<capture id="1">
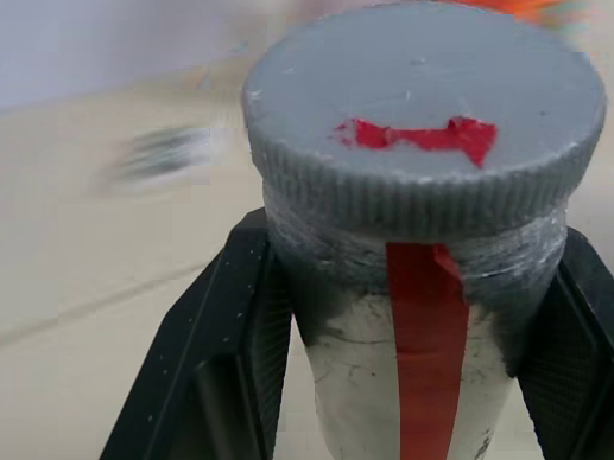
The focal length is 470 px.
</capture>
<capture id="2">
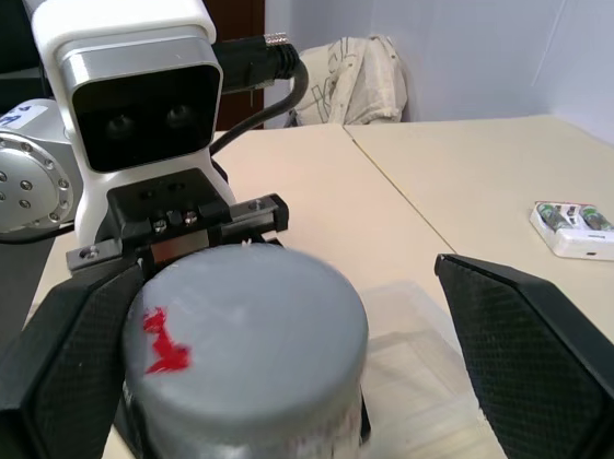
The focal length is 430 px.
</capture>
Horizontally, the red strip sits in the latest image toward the left.
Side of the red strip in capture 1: right.
